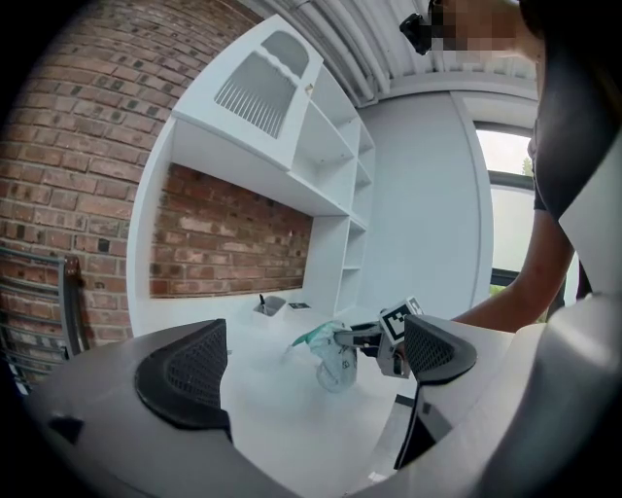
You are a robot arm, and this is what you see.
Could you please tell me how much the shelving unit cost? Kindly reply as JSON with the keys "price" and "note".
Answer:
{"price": null, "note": "The price cannot be determined from the photo."}
what depth is the point at column 330, row 354 at
Answer:
11.0 in.
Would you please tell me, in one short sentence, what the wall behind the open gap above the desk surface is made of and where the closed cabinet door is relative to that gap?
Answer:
The cabinet door is above the gap, through which a brick wall is visible.
Say the depth of pixel column 345, row 359.
Answer:
10.7 in.
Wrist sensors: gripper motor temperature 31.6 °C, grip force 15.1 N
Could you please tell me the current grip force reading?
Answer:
15.1 N
depth of pixel column 259, row 270
Answer:
27.2 in.
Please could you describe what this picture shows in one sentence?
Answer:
A wide-angle view from between two dark gripper fingers shows a white desk with shelves against a brick wall, a pale crumpled item on the desk, another gripper with a black-and-white marker, and a person at the right.
Which has more distance from the camera: pixel column 382, row 336 or pixel column 317, row 367?
Answer:
Pixel column 317, row 367.
